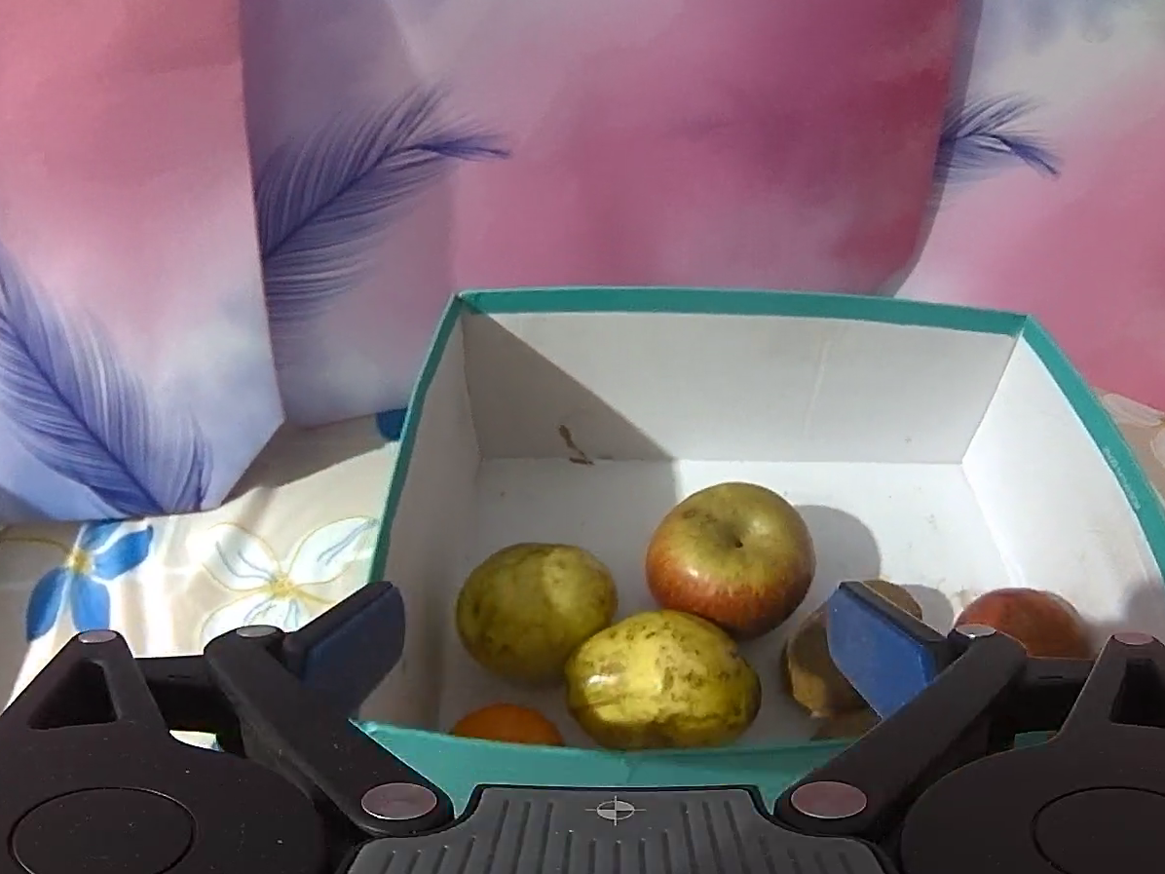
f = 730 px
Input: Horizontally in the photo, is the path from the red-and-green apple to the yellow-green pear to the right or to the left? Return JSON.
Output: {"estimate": "left"}
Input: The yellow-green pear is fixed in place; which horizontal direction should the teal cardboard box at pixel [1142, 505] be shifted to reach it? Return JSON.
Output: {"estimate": "left"}
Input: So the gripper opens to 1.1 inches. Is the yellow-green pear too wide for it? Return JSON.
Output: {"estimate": true}
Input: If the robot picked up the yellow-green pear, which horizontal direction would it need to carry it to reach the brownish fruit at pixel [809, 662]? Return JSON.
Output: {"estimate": "right"}
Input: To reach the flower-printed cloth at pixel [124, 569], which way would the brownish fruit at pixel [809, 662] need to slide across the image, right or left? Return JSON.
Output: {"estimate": "left"}
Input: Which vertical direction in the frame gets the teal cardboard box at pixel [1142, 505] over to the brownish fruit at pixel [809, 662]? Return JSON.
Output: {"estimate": "down"}
